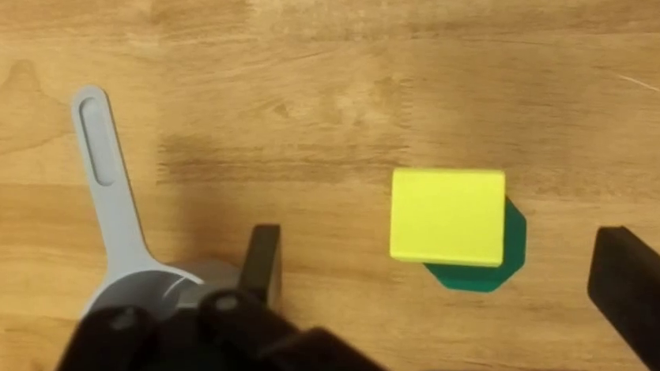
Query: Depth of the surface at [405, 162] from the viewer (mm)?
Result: The distance between the lens and the surface at [405, 162] is 286 millimetres.
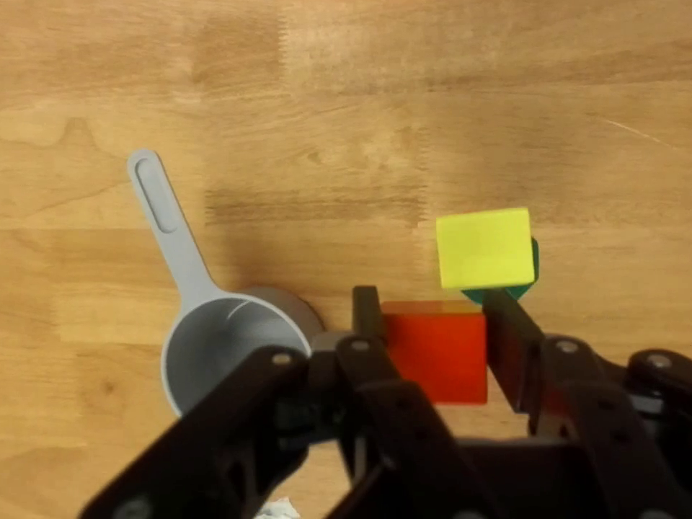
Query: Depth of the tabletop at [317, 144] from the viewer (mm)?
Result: The distance between the lens and the tabletop at [317, 144] is 312 millimetres.
